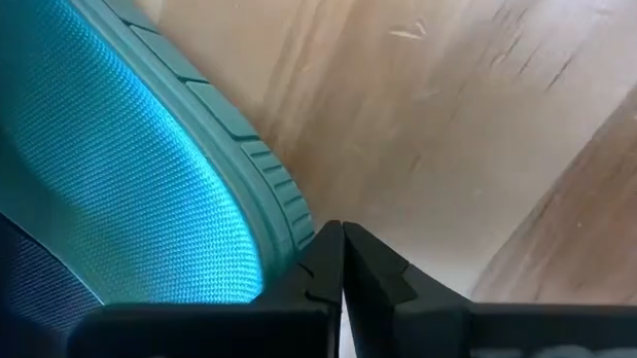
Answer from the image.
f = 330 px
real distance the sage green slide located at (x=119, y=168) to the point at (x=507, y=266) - 130 mm
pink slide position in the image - not in frame
